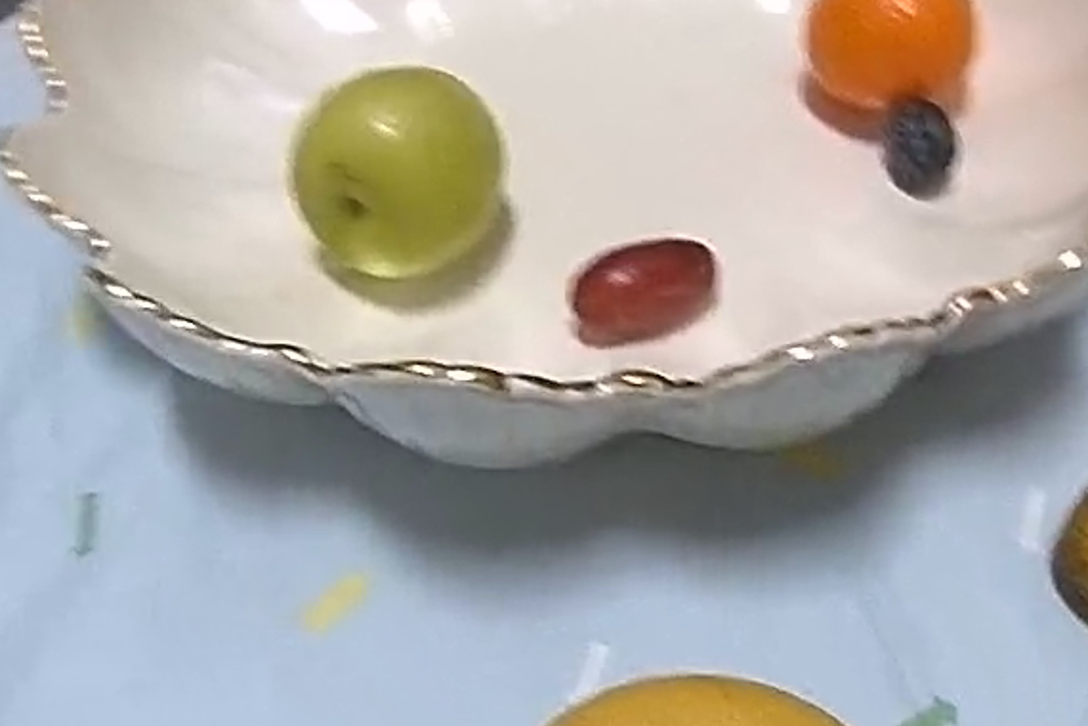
Prompt: Direction check: does moving the green apple to the blueberry mean going left or right in the image?
A) right B) left
Response: A

Prompt: Is the green apple narrow enough to grasp if the fingers open to 0.08 m?
A) Yes B) No
Response: A

